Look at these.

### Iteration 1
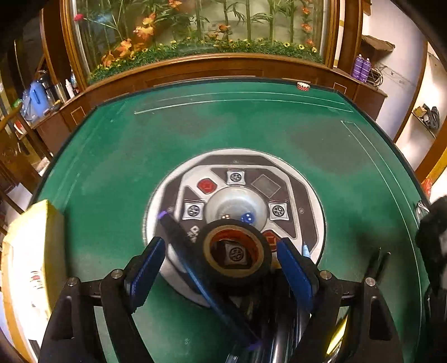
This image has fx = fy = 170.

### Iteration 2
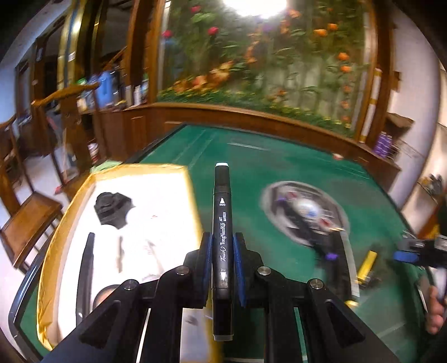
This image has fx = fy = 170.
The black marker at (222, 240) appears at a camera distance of 115 mm.
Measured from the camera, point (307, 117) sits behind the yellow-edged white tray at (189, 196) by 910 mm.
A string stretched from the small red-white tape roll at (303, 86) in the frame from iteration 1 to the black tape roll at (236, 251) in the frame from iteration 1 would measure 474 mm.
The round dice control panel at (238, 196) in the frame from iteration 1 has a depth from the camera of 188 mm.
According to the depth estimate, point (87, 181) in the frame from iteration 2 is 231 mm from the camera.
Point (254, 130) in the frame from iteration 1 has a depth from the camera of 260 mm.
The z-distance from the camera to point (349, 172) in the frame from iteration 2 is 495 mm.
